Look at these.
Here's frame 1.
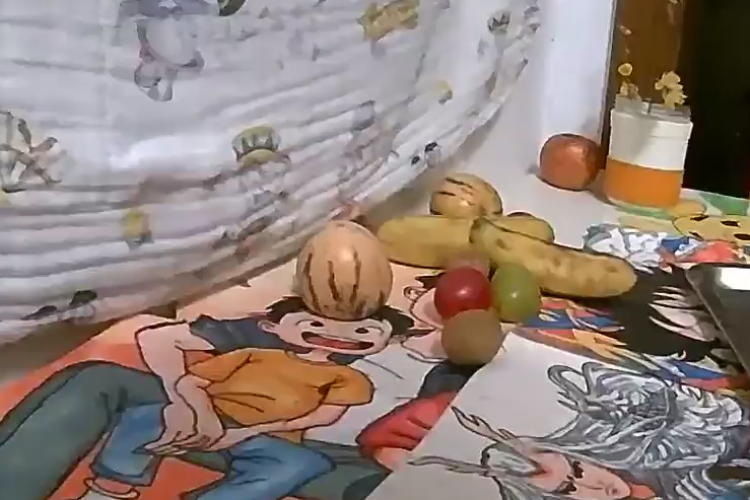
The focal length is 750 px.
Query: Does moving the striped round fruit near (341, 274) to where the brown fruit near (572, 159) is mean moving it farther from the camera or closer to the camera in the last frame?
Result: farther
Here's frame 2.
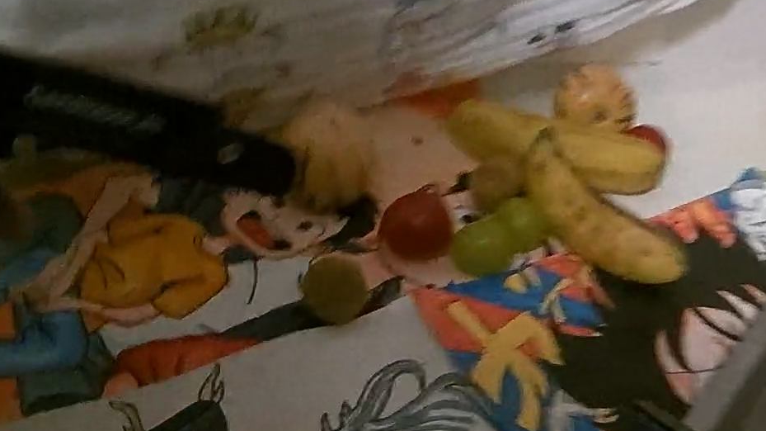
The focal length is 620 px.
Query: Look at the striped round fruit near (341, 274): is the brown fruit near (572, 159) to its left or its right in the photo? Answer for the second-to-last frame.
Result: right
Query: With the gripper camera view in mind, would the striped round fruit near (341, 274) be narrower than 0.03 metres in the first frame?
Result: no
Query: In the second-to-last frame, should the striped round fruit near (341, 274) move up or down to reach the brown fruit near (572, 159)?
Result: up
